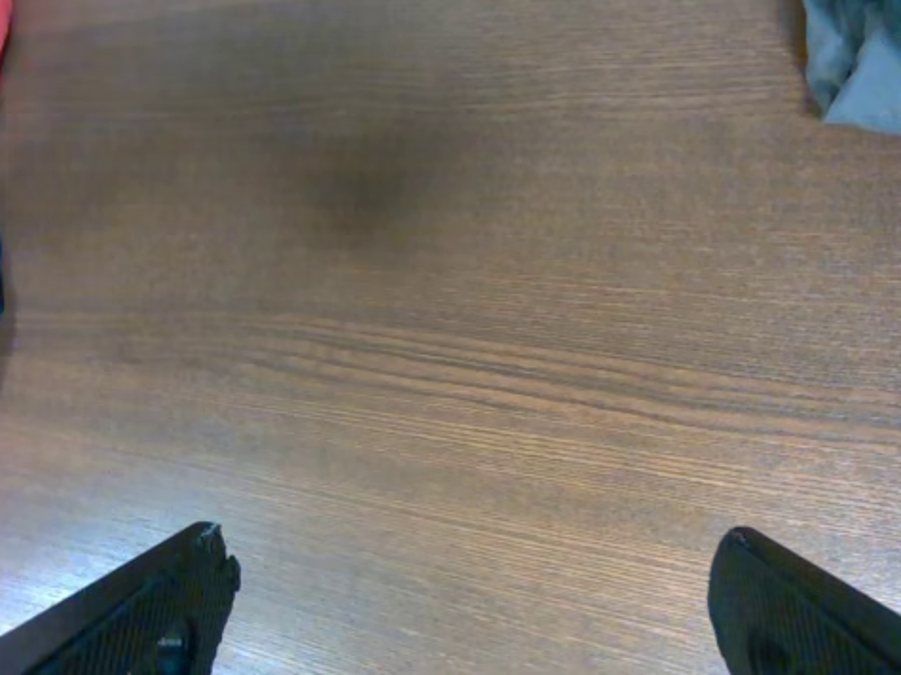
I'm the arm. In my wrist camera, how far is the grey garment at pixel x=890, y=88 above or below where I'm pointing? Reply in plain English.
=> Just 57 millimeters up.
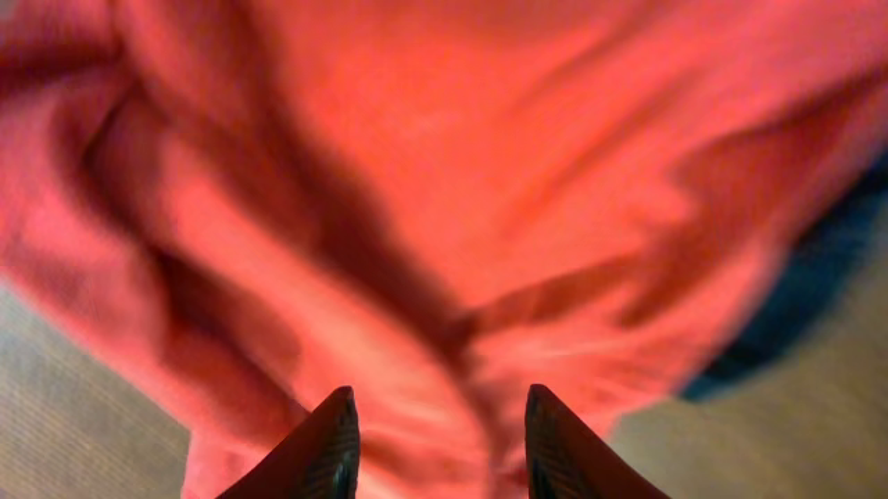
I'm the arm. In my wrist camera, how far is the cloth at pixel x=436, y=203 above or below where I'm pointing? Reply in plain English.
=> Just 13 millimeters up.
